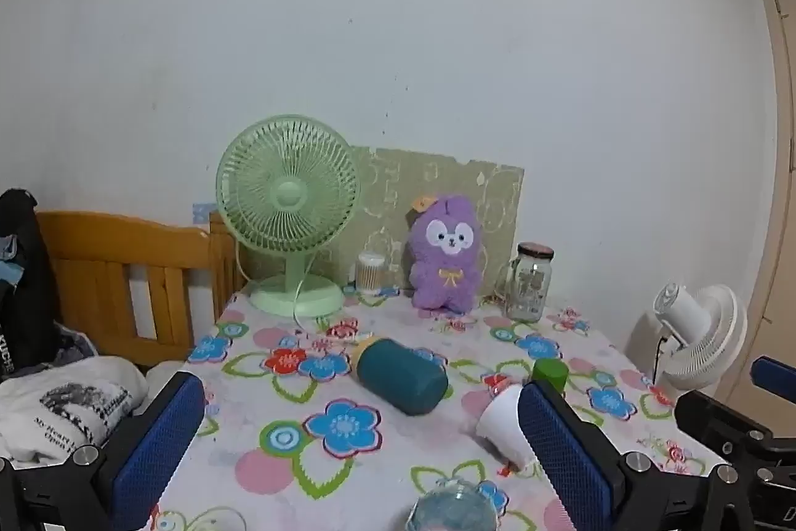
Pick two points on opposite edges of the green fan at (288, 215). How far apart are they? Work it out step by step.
Real span: about 20.0 cm
Edges: (217, 204), (345, 224)
Apparent span = sqrt((345 - 217)^2 + (224 - 204)^2) = 130 px
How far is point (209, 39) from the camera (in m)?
0.636
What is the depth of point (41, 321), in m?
0.658
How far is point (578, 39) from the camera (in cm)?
63.2
